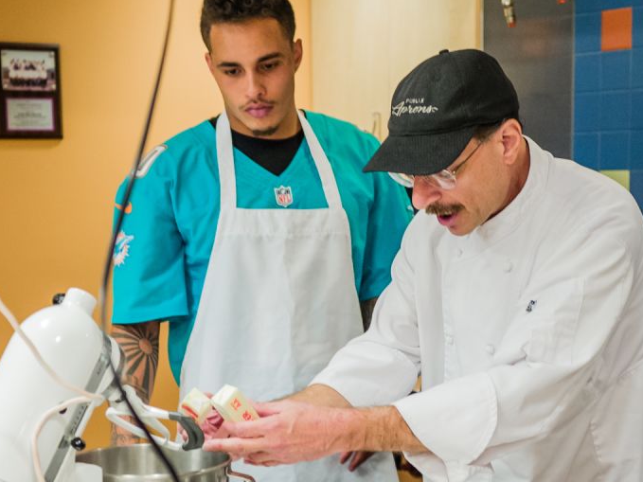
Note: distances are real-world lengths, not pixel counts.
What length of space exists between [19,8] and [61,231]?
767 mm

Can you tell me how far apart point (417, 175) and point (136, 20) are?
2.88 m

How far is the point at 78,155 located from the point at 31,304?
21.5 inches

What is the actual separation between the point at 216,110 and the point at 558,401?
122 inches

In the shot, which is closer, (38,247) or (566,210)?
(566,210)

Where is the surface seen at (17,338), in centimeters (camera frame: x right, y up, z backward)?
(-35, -11, -143)

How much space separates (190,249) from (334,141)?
1.22 feet

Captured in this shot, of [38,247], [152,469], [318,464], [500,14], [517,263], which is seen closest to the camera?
[152,469]

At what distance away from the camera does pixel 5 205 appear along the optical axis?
165 inches

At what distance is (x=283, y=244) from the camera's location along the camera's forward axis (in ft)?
7.60

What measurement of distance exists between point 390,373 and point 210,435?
17.9 inches

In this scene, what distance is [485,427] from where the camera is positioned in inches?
65.6

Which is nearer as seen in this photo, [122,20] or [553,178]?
[553,178]

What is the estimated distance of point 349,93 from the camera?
14.2ft

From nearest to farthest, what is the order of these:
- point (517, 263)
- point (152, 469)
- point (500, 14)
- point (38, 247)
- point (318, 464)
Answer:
point (152, 469), point (517, 263), point (318, 464), point (500, 14), point (38, 247)

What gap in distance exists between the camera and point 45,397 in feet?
4.57

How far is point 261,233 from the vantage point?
7.56 ft

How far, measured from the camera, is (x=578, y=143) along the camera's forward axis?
375 centimetres

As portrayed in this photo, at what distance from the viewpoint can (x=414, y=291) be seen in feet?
6.86

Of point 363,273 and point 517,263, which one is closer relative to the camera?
point 517,263

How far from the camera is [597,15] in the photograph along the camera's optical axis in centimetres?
364

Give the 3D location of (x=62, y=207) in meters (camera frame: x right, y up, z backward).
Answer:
(-0.90, 0.11, -4.31)

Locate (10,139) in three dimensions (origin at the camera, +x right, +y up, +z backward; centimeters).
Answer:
(-104, 34, -418)
